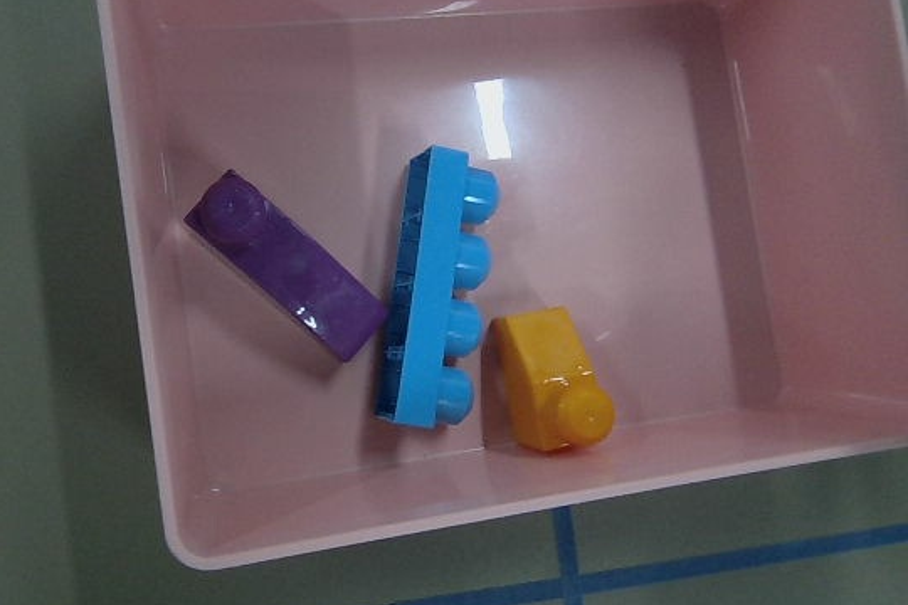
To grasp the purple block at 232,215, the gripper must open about 3.0 cm.
